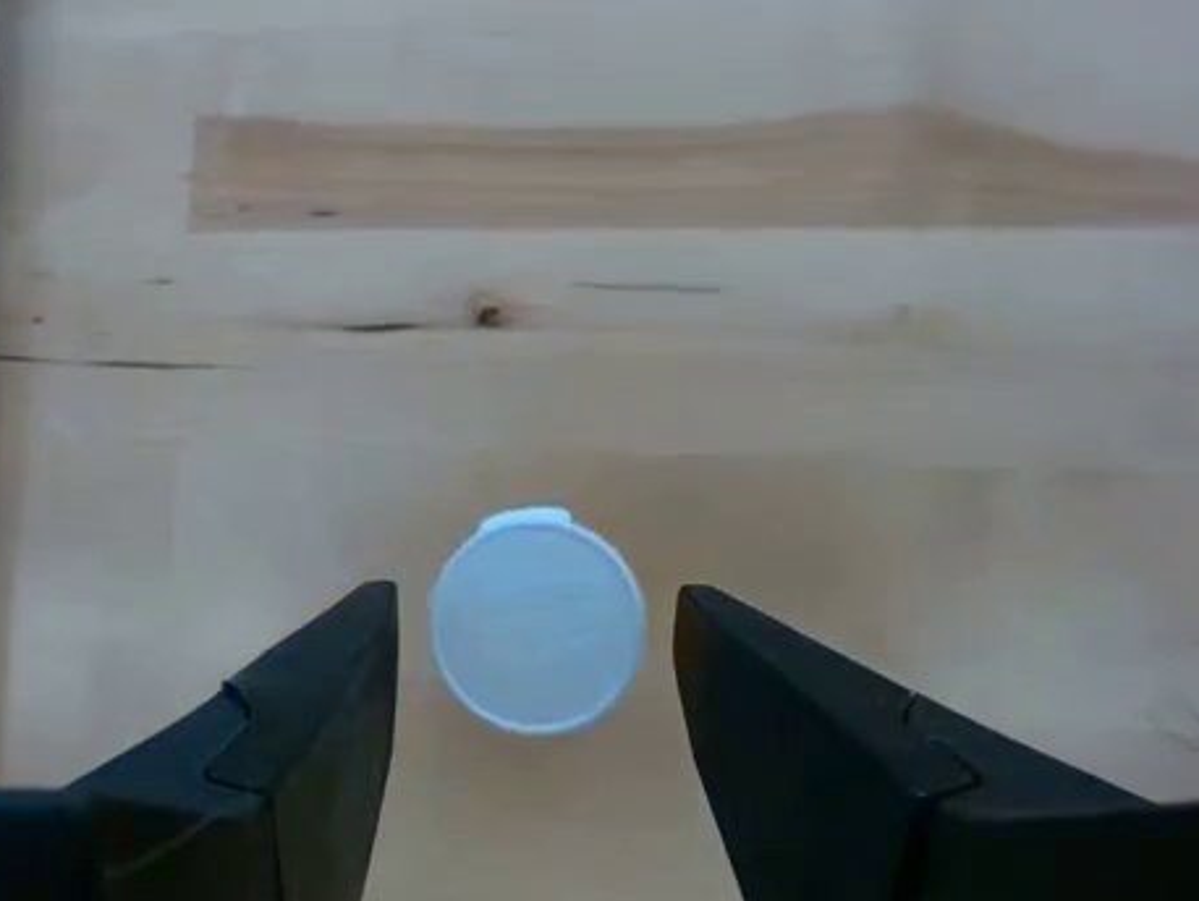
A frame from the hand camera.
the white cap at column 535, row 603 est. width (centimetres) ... 3
